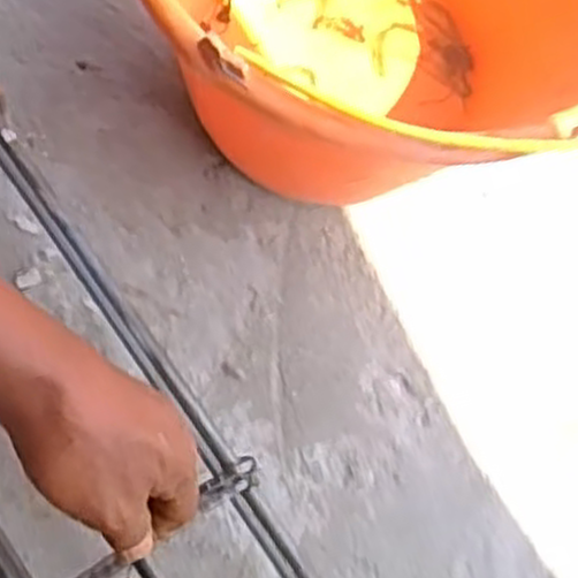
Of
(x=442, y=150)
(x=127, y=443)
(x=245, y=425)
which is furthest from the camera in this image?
(x=245, y=425)

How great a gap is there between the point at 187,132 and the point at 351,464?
0.836 ft

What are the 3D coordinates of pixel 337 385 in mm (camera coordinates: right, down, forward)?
(30, 63, 630)

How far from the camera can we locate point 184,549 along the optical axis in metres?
0.595

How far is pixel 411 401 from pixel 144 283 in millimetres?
195

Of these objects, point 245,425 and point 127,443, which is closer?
point 127,443

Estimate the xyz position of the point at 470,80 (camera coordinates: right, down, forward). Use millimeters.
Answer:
(129, -153, 685)

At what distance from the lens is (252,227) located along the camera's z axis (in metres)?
0.645

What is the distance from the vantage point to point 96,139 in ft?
2.118

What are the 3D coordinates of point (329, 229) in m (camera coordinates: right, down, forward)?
(0.027, -0.042, 0.653)

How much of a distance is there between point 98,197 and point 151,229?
0.145 ft

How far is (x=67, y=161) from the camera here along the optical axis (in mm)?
637

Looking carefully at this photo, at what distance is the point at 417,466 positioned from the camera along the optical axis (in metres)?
0.626

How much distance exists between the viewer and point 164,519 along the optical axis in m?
0.424

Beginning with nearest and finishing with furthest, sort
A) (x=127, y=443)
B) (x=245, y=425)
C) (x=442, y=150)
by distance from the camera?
(x=127, y=443)
(x=442, y=150)
(x=245, y=425)

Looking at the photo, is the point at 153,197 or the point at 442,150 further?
the point at 153,197

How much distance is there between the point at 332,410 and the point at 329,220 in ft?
0.434

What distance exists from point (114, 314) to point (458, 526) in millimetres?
277

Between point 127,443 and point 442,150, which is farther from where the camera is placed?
point 442,150

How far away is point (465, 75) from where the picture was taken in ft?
2.245

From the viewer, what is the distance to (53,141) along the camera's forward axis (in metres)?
0.641

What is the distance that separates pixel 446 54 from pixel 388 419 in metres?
0.268

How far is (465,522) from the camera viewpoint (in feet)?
2.050
